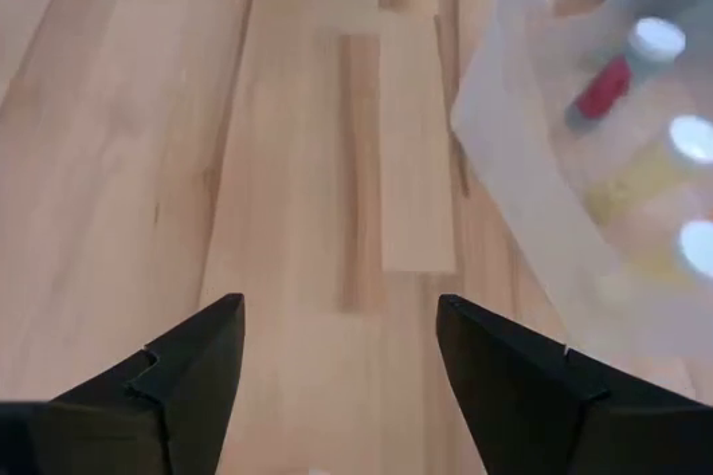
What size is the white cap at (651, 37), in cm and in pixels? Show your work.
True span ≈ 2.6 cm
Edge pixels: (634, 28), (680, 52)
Span in pixels = √((680 − 634)² + (52 − 28)²) = 52 px
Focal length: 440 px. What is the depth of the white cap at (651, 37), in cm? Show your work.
Depth = focal length × true span ÷ span in pixels = 440 × 2.6 ÷ 52 = 22.0 cm
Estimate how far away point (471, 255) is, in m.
0.240
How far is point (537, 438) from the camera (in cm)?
6.8
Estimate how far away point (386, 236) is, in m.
0.241
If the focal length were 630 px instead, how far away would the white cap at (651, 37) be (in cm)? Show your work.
Depth = focal length × true span ÷ span in pixels = 630 × 2.6 ÷ 52 = 31.5 cm
